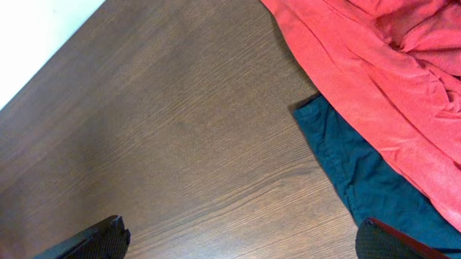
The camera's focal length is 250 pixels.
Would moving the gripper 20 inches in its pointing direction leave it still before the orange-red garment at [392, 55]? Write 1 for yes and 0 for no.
0
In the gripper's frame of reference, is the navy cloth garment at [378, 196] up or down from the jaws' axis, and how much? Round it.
down 5 inches
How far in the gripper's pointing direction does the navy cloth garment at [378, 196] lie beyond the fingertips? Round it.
7 inches
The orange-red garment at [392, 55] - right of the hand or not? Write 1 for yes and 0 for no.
1
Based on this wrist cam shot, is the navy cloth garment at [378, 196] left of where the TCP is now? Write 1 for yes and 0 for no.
0
